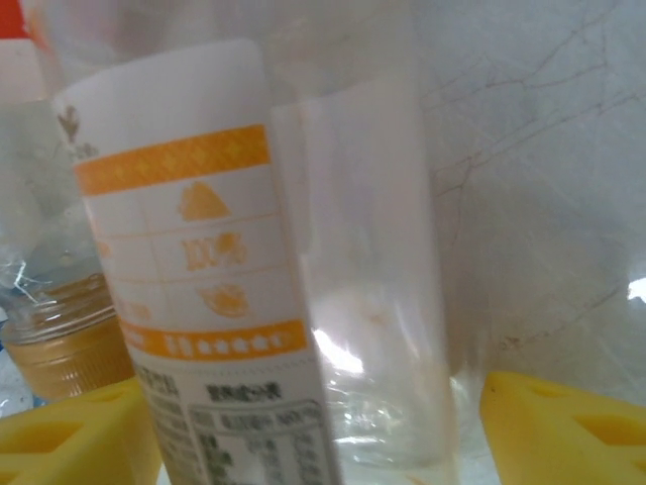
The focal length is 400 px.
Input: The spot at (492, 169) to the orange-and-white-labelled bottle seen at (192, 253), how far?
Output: approx 6.3cm
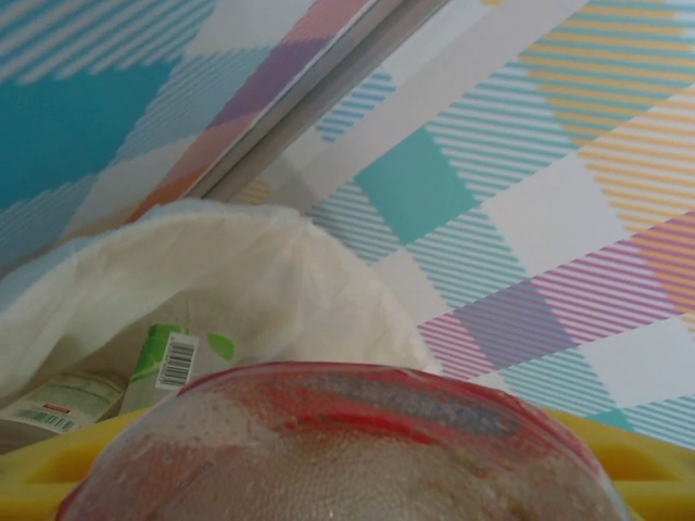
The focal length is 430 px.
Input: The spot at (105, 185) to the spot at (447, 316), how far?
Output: approx 34.1cm
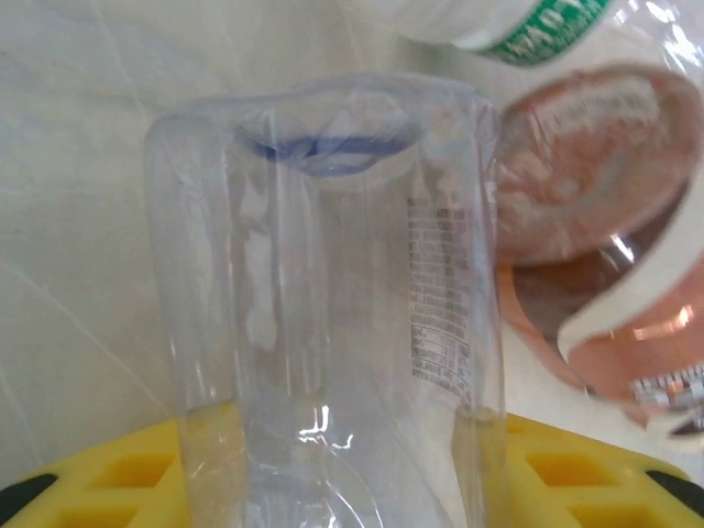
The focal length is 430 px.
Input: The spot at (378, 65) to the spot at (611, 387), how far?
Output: approx 10.0cm
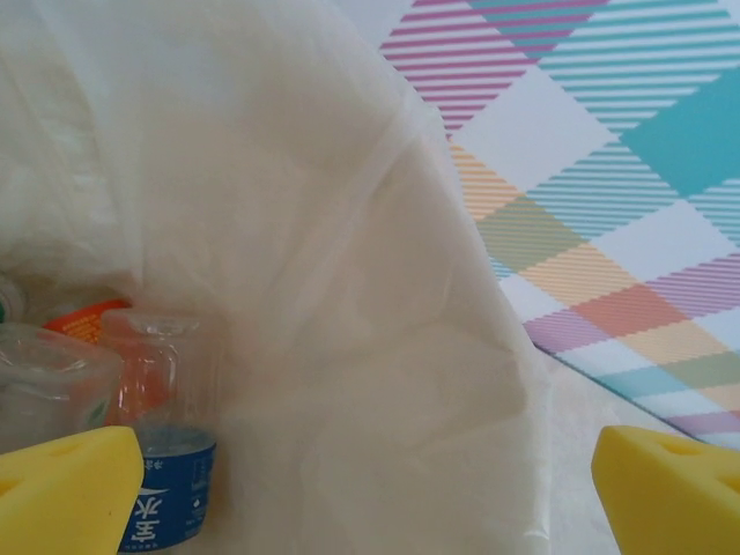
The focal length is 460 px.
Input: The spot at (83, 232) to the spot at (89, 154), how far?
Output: approx 6.5cm
